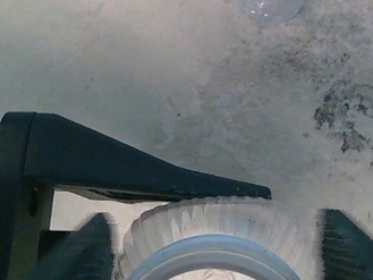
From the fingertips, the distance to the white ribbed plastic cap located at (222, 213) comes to 4 cm.
